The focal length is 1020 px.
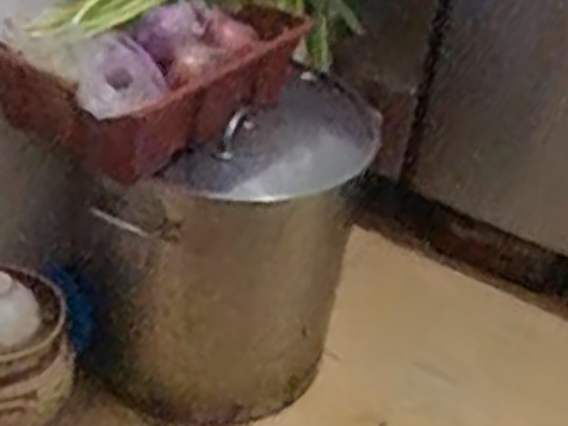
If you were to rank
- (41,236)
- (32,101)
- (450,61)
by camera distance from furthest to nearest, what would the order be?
1. (450,61)
2. (41,236)
3. (32,101)

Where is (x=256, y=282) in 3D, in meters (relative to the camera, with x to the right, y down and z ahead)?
(-0.047, 0.114, 1.683)

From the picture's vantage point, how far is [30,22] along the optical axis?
4.496 ft

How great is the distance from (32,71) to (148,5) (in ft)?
0.602

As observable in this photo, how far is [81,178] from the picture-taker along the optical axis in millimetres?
1493

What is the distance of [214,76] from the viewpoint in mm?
1570

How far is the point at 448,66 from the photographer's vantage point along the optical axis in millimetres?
1821

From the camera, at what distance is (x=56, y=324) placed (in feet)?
5.439

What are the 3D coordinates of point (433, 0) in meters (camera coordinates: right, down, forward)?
(0.259, -0.369, 1.810)

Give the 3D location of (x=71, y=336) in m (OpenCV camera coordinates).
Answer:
(-0.353, 0.205, 1.676)

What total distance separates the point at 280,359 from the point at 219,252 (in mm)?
276

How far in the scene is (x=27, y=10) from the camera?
1379 millimetres

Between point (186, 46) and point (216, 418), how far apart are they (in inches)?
26.42

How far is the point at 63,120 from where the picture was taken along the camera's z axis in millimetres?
1412

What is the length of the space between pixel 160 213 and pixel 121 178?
102 mm

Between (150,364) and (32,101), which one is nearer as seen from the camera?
(32,101)

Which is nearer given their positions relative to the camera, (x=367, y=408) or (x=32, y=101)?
(x=32, y=101)

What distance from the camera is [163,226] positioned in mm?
1565

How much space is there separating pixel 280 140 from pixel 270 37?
0.672ft

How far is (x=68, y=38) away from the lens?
1.375 meters

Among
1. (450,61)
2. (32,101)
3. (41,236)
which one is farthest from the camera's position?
(450,61)

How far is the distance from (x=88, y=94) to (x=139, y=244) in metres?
0.303

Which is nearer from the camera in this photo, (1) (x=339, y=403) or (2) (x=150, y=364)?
(2) (x=150, y=364)
